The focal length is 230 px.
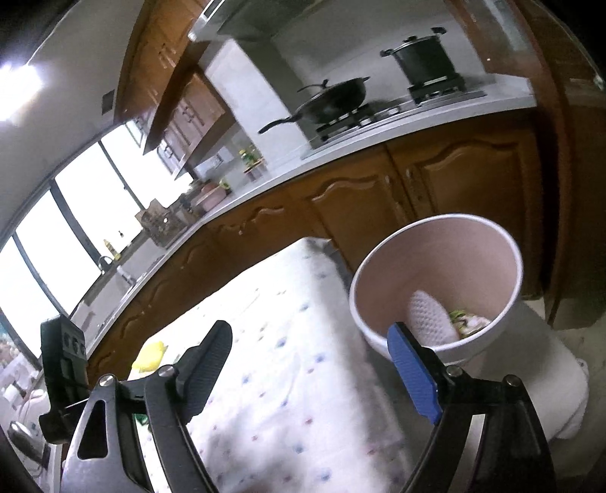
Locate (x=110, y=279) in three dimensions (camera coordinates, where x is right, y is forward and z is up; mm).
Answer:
(-1632, 1405, -160)

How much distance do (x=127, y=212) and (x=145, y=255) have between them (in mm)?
513

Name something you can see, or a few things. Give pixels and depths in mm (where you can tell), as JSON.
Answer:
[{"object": "white foam net", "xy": [428, 315]}, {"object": "white-covered seat", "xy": [549, 379]}, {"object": "bin", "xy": [455, 258], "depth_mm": 297}]

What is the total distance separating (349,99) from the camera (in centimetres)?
75.7

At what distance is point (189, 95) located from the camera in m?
1.071

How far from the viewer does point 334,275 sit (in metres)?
0.400

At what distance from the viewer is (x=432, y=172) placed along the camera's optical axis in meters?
0.568

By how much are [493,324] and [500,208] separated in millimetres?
595

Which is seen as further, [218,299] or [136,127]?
[136,127]

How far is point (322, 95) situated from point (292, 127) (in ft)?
1.038

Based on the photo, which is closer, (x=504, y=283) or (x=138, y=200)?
(x=504, y=283)

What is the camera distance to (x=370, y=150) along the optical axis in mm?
623

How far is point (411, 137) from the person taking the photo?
0.531 metres

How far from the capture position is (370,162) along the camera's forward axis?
2.152 ft

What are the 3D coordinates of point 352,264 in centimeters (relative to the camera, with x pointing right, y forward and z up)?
(20.4, 103.9, -2.2)

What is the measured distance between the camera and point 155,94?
1.019m

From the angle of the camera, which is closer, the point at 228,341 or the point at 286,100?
the point at 228,341

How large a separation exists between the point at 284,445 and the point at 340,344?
5.28 inches
